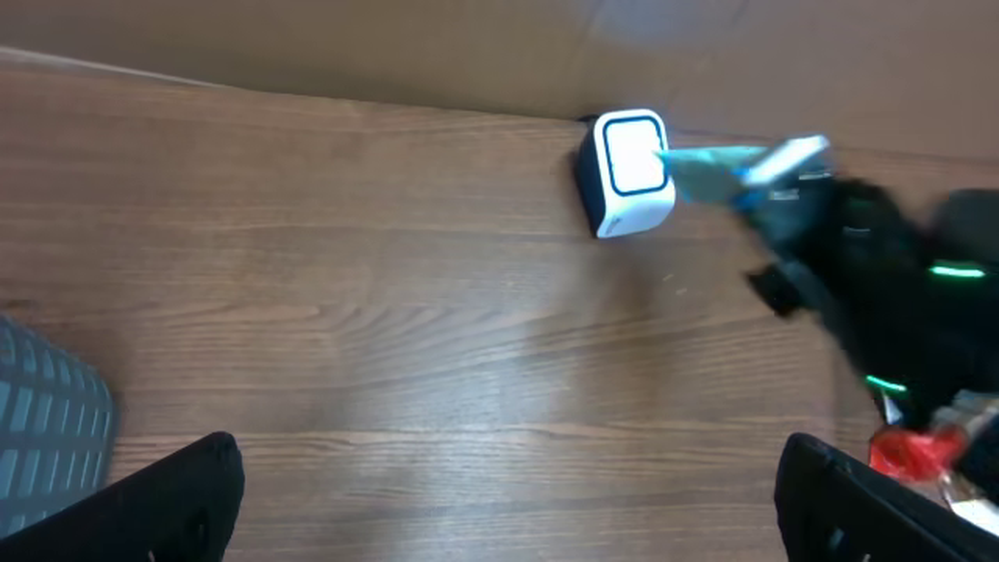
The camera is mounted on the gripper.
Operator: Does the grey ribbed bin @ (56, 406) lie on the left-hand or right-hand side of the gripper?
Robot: left
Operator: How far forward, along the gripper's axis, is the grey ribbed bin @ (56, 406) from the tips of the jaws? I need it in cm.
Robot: 19.8cm
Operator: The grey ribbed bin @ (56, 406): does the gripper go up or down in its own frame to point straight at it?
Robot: down
